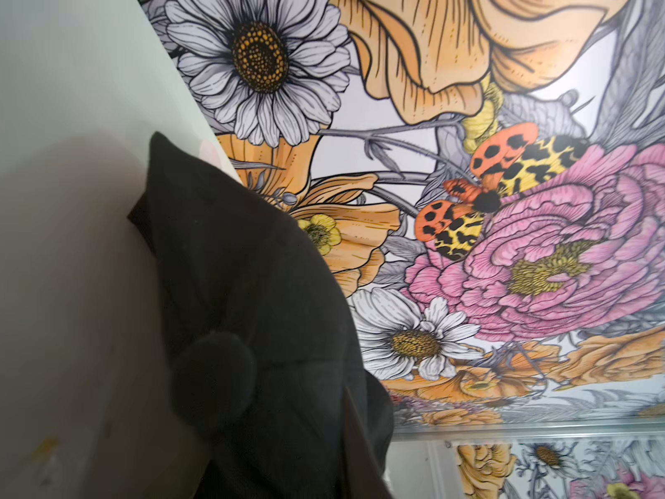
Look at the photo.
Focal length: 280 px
- As seen in the photo, which lies farther from the camera: pixel (x=346, y=381) or pixel (x=634, y=196)?
- Pixel (x=634, y=196) is the farther one.
- As seen in the photo, which lies farther from the camera: pixel (x=578, y=212) or pixel (x=605, y=123)?
- Pixel (x=578, y=212) is the farther one.
- As seen in the photo, which lies farther from the camera: pixel (x=635, y=52) or pixel (x=618, y=196)?
- Pixel (x=618, y=196) is the farther one.
- What's the depth of pixel (x=501, y=164) in this frame, in cm? Round it.
- That's 24cm.
- What's the straight distance from pixel (x=605, y=123) over to pixel (x=634, y=196), in cm? Round it.
- Roughly 10cm.
- How far is pixel (x=346, y=381) located from pixel (x=578, y=212), in cm? Round it.
- ~31cm
